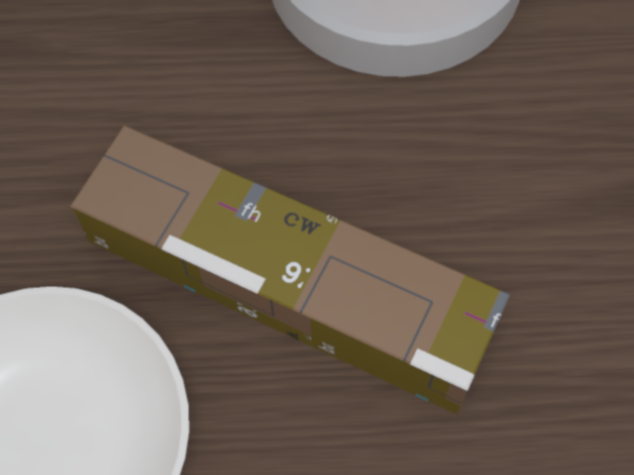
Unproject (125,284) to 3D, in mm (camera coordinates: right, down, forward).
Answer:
(-90, 22, 474)

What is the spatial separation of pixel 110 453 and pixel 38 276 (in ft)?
0.312

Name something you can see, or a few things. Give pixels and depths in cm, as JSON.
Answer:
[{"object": "box", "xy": [290, 267], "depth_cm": 43.3}]

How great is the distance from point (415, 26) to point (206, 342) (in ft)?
0.601

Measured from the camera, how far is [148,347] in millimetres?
437

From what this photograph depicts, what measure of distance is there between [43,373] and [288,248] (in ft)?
0.410

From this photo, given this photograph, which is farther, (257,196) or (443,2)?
(443,2)

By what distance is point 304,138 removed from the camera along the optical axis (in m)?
0.506

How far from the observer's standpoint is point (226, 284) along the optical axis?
439 millimetres

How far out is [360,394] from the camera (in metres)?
0.450

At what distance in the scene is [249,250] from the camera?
0.437m

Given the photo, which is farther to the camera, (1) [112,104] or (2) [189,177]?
(1) [112,104]

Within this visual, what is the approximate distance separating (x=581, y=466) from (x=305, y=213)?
162 millimetres

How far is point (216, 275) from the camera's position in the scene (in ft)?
1.426

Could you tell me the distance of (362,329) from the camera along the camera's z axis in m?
0.421

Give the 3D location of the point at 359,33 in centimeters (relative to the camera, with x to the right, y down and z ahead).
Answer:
(2.1, -10.0, 49.2)

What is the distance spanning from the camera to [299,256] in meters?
0.435
